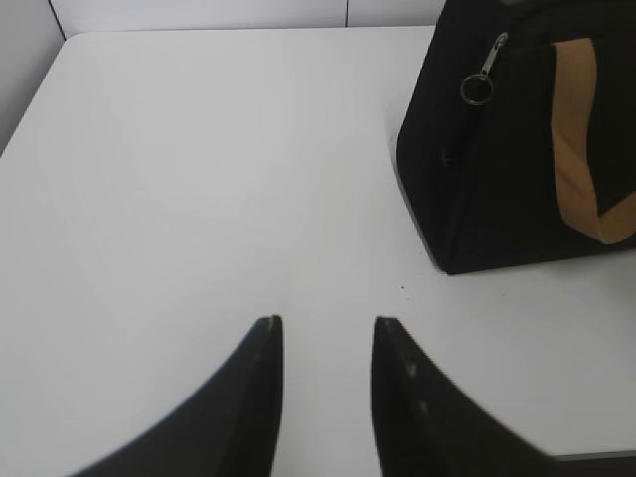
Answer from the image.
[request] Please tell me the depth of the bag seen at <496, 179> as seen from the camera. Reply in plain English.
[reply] It's 0.367 meters away.
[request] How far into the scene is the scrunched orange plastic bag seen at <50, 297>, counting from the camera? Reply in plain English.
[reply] I can't see the scrunched orange plastic bag here.
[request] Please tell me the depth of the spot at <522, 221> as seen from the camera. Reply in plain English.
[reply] It's 0.395 meters away.
